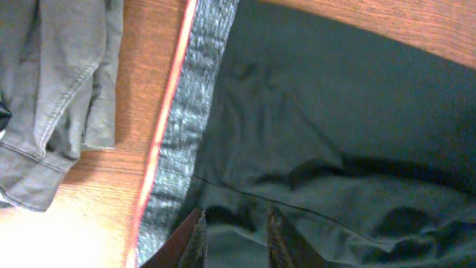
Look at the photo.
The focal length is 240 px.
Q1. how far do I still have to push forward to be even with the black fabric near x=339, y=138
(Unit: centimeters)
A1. 16.4

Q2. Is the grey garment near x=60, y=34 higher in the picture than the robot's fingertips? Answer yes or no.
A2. yes

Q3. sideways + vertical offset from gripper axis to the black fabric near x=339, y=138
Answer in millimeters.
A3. right by 110; down by 47

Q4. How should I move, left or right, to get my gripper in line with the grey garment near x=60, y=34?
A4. left

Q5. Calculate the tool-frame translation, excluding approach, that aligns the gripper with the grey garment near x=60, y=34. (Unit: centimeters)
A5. left by 13.8; up by 6.0

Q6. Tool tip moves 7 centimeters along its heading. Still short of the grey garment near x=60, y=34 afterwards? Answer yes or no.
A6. yes

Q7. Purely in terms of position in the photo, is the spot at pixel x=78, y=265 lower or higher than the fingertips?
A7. lower

